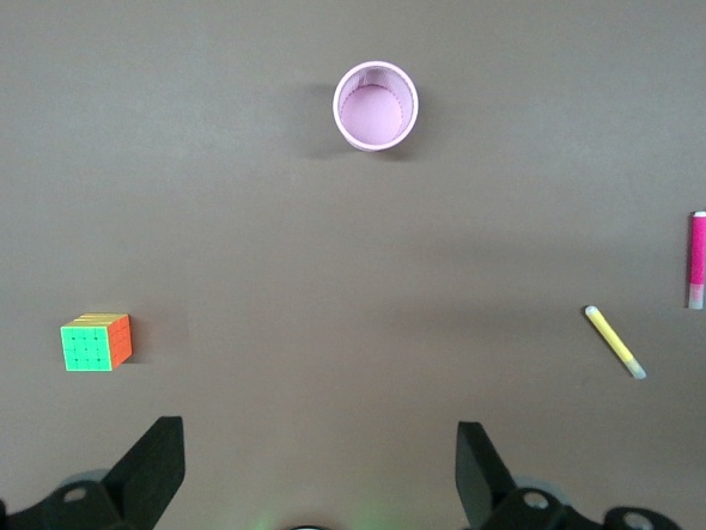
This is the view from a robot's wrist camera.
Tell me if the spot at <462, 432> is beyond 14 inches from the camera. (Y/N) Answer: N.
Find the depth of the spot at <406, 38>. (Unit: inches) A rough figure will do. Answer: 22 inches.
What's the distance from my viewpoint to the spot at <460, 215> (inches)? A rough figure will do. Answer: 24 inches.
